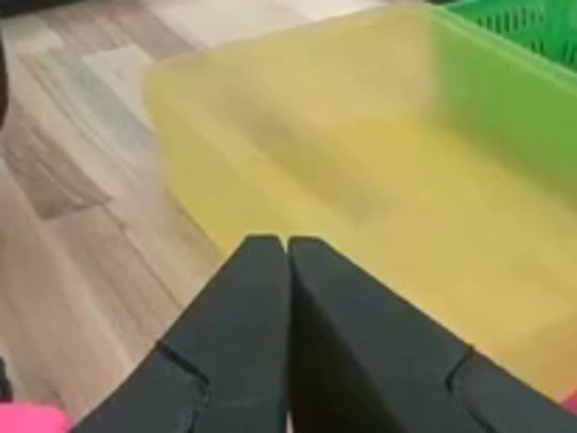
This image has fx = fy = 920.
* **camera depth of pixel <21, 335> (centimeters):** 40.2
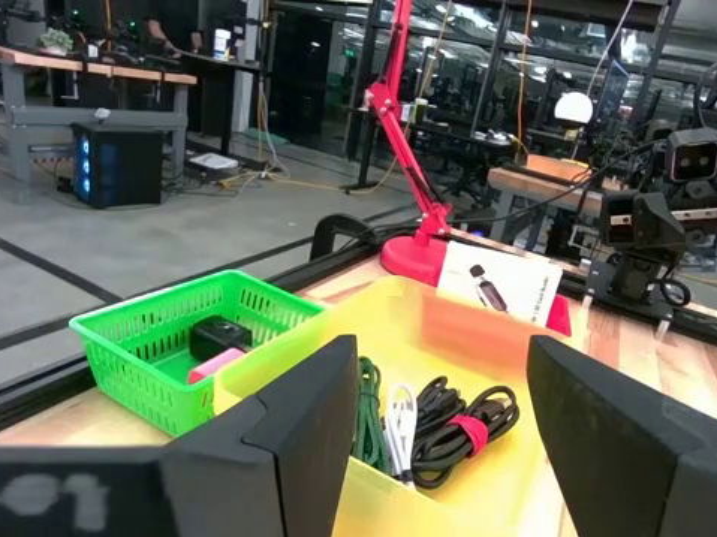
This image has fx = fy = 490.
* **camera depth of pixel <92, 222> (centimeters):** 302.8
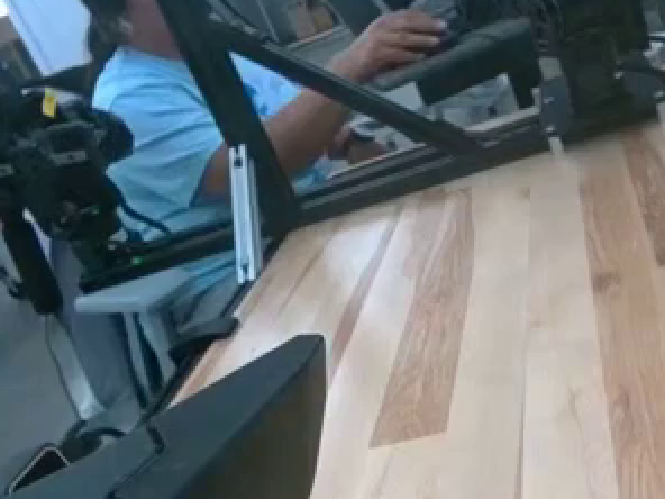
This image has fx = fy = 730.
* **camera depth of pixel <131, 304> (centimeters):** 78.5
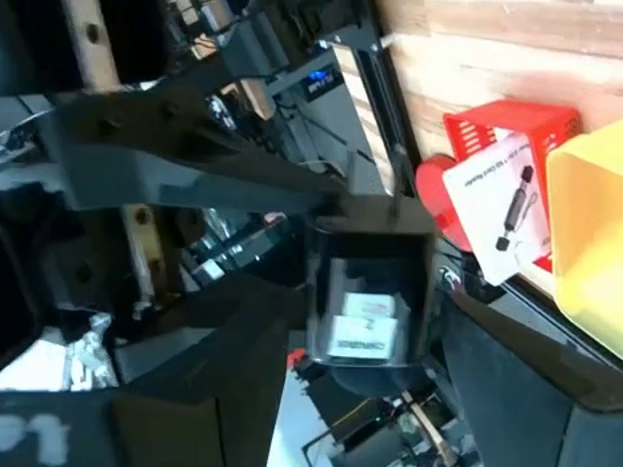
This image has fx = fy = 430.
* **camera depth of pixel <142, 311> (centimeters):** 16.7
